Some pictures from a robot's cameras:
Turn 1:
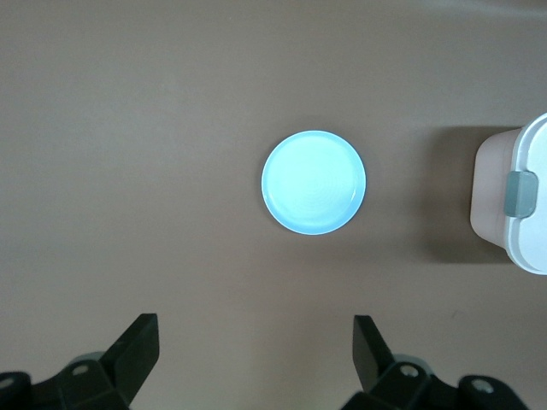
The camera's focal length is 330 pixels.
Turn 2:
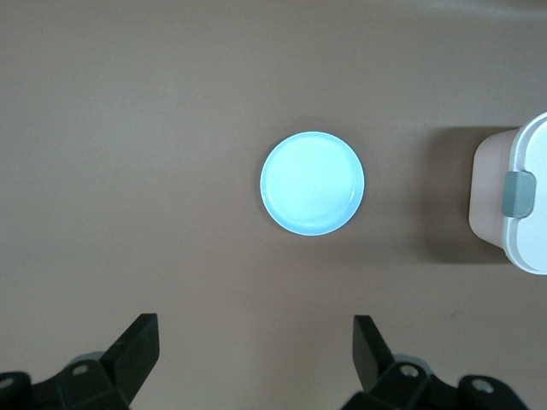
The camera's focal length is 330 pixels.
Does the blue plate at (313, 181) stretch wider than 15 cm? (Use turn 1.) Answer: yes
